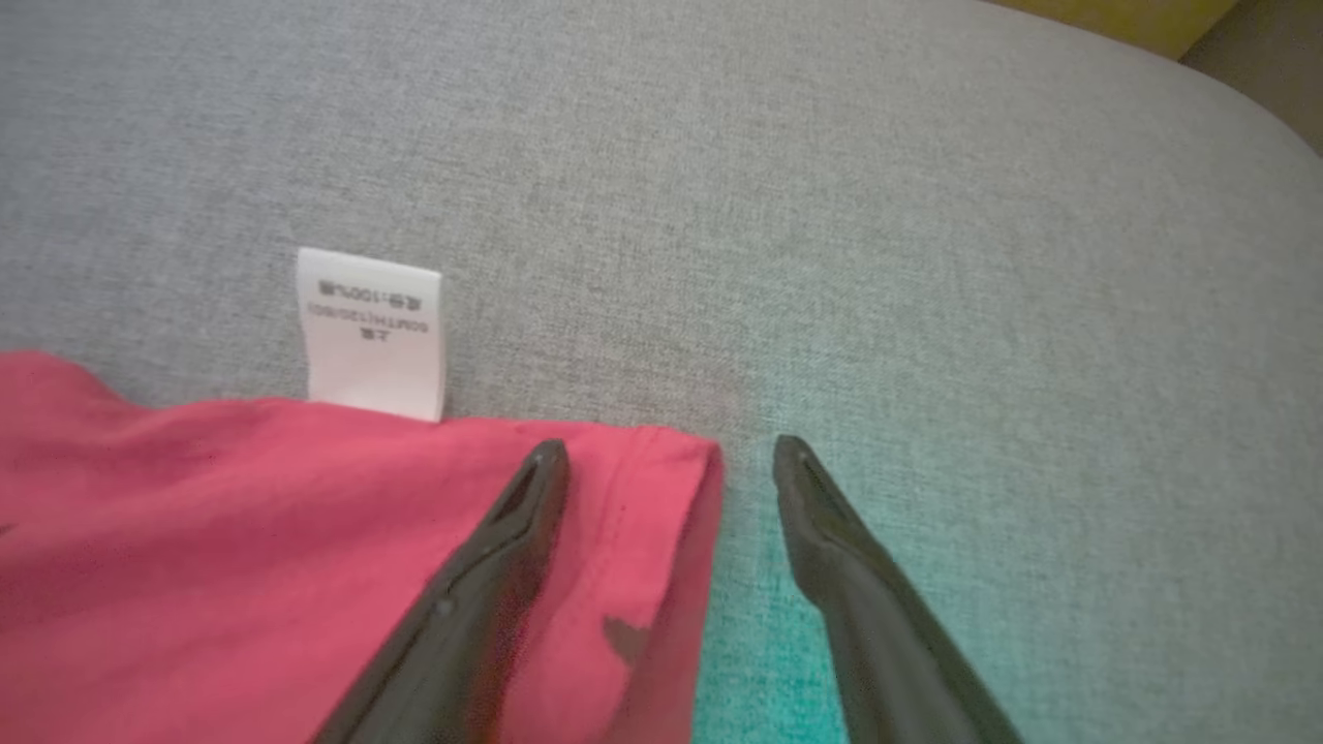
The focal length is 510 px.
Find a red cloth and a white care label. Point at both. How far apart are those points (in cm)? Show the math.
Red cloth: at (232, 528), depth ~ 8.8 cm
White care label: at (369, 301), depth ~ 9.4 cm
Difference in the image plane ~ 4.6 cm
Depth difference = 9.4 - 8.8 = 0.6 cm
Distance = sqrt(difference in the image plane**2 + depth difference**2) = sqrt(4.6**2 + 0.6**2) = 4.6 cm
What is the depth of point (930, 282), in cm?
14.0
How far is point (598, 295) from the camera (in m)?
0.12
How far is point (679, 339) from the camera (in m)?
0.12
